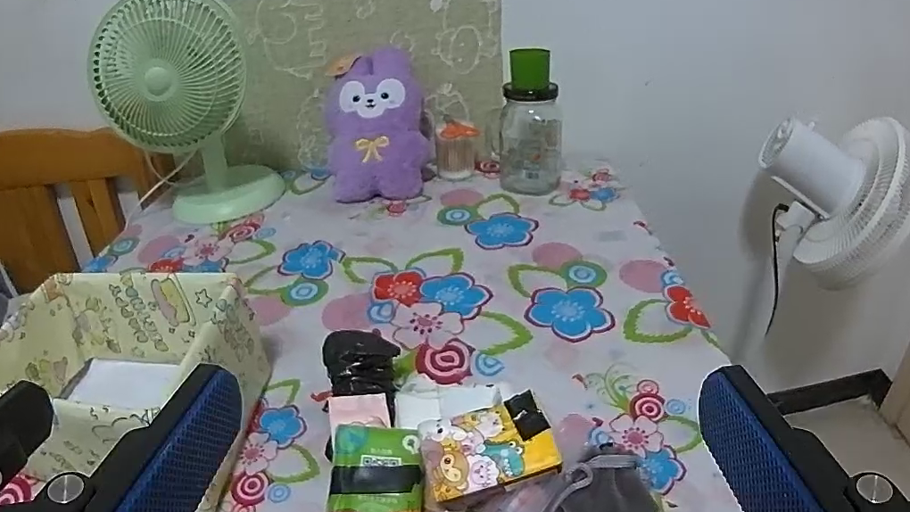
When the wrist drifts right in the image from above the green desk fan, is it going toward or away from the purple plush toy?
toward
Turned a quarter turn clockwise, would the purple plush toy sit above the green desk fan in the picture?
no
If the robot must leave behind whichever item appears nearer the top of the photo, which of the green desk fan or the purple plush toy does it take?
the purple plush toy
